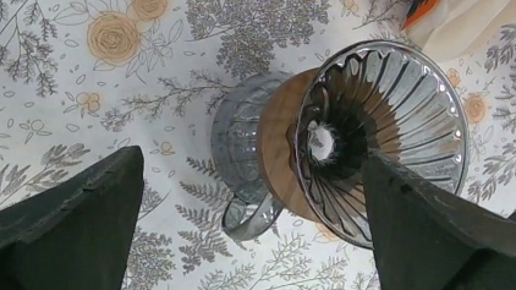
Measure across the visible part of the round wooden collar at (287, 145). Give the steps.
True span ≈ 7.8 cm
Endpoints: (286, 81), (289, 210)
Span in pixels = √((289 - 286)² + (210 - 81)²) = 129 px
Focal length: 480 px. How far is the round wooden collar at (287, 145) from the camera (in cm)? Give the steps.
Depth = focal length × true span / span in pixels = 480 × 7.8 / 129 = 29.0 cm
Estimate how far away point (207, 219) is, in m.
0.378
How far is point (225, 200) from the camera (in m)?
0.386
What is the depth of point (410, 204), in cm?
10.4
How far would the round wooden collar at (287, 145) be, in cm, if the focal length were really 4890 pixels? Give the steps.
Depth = focal length × true span / span in pixels = 4890 × 7.8 / 129 = 295.7 cm
